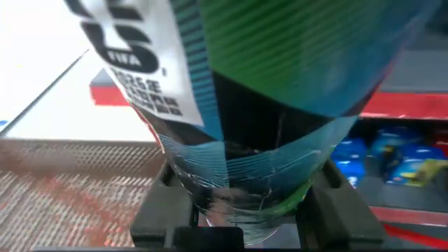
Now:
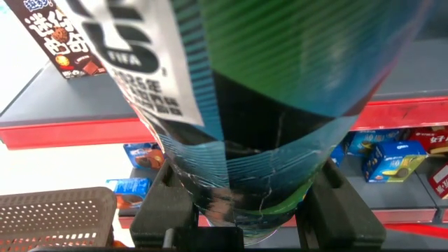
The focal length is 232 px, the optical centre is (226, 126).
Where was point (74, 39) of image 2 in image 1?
hidden
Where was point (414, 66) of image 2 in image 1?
[440, 68]
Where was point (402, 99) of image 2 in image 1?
[426, 92]
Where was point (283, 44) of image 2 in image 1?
on the gripper
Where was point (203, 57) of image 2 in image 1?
on the gripper
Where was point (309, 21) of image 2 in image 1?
on the gripper
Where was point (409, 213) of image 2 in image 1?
[425, 216]
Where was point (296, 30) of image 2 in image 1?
on the gripper
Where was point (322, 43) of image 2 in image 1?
on the gripper
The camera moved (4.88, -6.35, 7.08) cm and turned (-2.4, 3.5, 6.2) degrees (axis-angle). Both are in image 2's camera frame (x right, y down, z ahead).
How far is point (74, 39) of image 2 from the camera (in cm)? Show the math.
Same point in image 1: hidden, so can't triangulate
Depth ≈ 33.2 cm
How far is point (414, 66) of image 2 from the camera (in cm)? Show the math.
Same point in image 1: (440, 68)
Lens distortion: small
Without the rotation = (440, 68) rotated by (2.4, -3.5, -6.2) degrees = (410, 40)
Shift in y = 40 - 66 = -26 px
Pixels from centre = 40 - 126 = -86 px
Depth = (focal length × move down - pixels from centre × move ahead) / shift = (232 × (-6.35) - (-86) × 7.08) / (-26) = (-1473.2 - (-608.88)) / (-26) = -864.32 / (-26) = 33.2 cm
